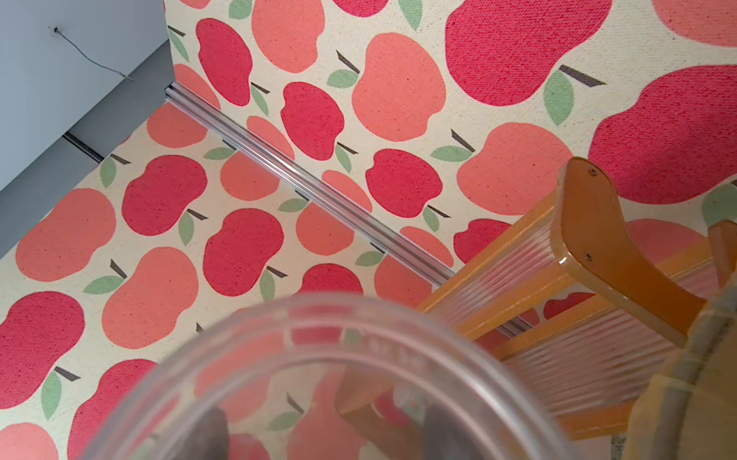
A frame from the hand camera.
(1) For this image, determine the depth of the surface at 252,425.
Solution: approximately 6.4 inches
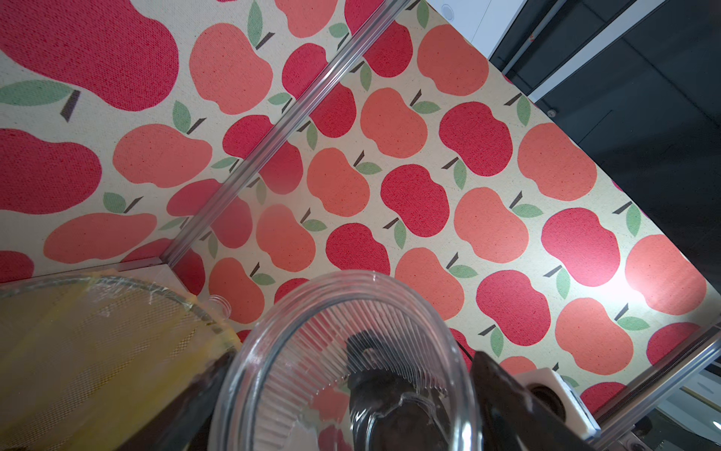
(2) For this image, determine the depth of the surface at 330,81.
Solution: approximately 26.0 inches
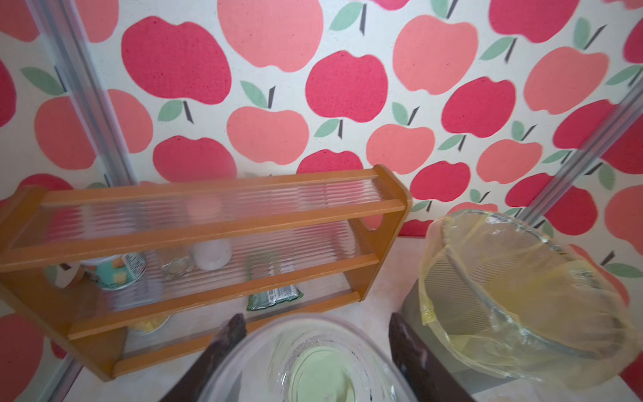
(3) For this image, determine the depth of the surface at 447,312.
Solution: approximately 13.4 inches
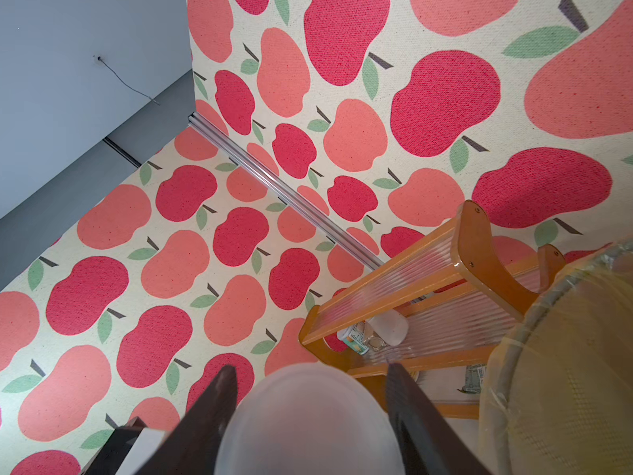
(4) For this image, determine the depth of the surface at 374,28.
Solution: approximately 16.1 inches
